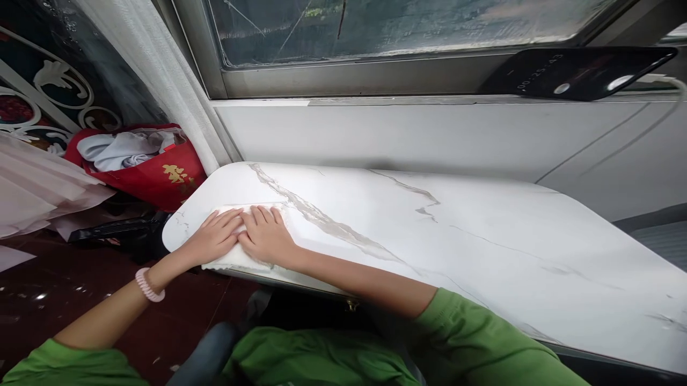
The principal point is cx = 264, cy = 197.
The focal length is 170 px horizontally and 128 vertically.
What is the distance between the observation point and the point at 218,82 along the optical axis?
1.589 ft

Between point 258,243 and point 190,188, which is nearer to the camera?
point 258,243

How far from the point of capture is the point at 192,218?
38.7 cm

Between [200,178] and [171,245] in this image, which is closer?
[171,245]

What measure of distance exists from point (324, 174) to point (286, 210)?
0.189 meters

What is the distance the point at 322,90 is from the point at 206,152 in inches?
14.79

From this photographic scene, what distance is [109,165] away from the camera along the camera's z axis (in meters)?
0.379

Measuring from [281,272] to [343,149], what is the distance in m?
0.418

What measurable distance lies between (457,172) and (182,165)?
27.84 inches

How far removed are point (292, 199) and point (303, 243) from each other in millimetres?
141

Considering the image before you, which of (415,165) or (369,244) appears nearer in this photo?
(369,244)

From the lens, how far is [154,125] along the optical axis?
19.25 inches

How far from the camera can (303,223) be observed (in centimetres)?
35.1

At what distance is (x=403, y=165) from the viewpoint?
0.451m

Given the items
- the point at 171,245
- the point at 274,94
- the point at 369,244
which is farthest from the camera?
the point at 274,94

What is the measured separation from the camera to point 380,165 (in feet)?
1.528

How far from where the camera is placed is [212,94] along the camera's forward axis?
1.732ft

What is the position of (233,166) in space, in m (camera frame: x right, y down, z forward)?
(-0.098, -0.129, 0.541)

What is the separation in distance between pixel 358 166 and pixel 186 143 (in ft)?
1.518

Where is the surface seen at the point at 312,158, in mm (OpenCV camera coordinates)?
(140, -151, 505)

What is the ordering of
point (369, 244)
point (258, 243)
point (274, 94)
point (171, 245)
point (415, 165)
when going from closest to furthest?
point (258, 243)
point (369, 244)
point (171, 245)
point (415, 165)
point (274, 94)

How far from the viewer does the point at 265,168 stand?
51.0 centimetres

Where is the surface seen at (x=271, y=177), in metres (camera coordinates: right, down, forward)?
(0.018, -0.072, 0.477)
